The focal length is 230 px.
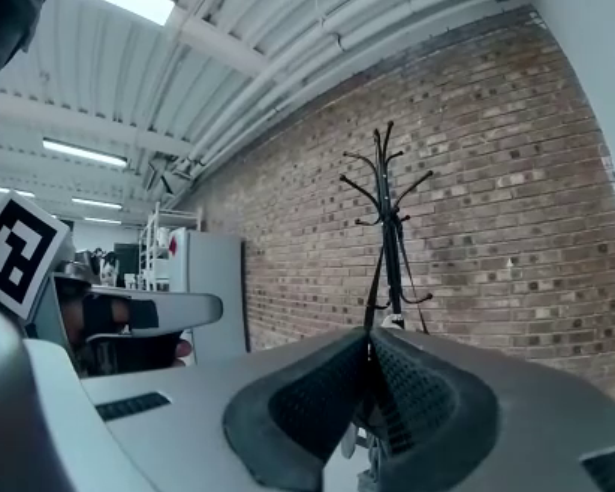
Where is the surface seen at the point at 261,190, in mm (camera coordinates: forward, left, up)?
(2117, 446, 509)

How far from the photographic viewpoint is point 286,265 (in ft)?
5.84

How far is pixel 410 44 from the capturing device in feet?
3.30

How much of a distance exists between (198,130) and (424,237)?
10.136 feet

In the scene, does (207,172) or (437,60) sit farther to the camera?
(207,172)

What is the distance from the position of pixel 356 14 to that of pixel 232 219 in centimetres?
221.5

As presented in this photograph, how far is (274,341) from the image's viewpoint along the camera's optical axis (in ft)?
6.23

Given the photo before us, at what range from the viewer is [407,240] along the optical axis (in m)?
1.05

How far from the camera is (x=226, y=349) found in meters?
2.06

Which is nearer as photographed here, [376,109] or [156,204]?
[376,109]

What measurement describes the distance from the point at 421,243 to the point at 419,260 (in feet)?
0.29

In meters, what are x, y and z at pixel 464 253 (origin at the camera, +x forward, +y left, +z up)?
(0.846, -0.687, -0.052)

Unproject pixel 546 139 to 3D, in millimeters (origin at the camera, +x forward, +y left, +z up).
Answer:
(538, -985, 429)

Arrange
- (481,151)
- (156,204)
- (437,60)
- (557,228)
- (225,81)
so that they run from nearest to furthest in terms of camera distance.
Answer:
(557,228) < (481,151) < (437,60) < (225,81) < (156,204)

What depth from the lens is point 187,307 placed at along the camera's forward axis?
0.17 metres

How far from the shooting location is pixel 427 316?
38.42 inches

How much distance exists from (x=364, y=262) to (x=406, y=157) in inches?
24.88

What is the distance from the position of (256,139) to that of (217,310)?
2.47m

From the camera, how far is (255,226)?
2.16m

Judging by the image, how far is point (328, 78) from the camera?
137.9cm

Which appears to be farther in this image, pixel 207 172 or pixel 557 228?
pixel 207 172

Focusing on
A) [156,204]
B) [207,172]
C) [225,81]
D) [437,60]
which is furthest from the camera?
[207,172]

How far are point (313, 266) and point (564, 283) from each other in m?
1.40
